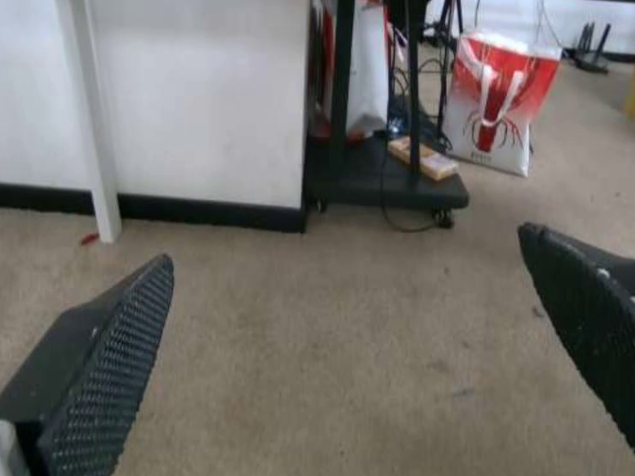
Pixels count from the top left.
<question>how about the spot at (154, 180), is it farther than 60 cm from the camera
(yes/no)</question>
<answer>yes</answer>
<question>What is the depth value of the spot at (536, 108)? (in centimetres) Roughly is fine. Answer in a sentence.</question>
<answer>The spot at (536, 108) sits about 122 cm away.</answer>
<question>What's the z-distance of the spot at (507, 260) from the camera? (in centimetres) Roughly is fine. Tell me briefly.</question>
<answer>Estimated at 96 cm.</answer>
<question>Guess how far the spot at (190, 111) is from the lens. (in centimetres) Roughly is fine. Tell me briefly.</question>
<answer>Roughly 87 cm.</answer>
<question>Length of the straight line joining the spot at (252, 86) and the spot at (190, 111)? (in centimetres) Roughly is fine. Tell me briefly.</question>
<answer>Roughly 14 cm in a straight line.</answer>
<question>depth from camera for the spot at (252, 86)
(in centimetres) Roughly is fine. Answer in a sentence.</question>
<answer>Its depth is about 84 cm.</answer>
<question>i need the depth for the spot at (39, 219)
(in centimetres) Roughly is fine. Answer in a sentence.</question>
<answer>I'd estimate 93 cm.</answer>
